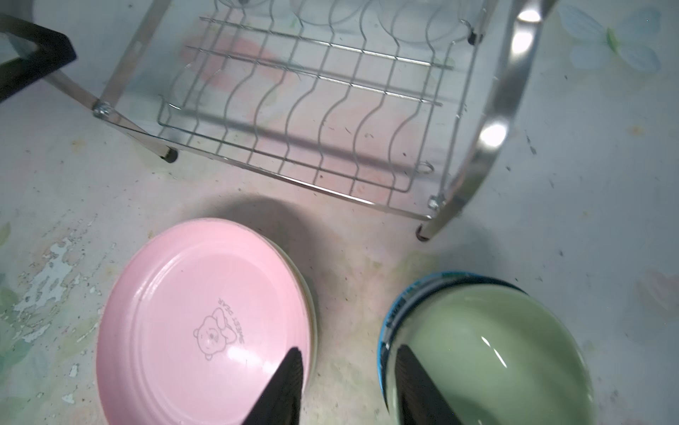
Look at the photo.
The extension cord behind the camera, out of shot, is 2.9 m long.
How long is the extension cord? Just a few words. 2.9 m long
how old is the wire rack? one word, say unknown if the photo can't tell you Unknown
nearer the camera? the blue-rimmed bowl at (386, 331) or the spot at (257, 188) the blue-rimmed bowl at (386, 331)
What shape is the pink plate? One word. Round
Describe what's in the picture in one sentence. A metal wire dish rack stands on a worn, floral-patterned surface with a pink plate and a stack of bowls in front of it, and dark gripper fingers show at the bottom edge.
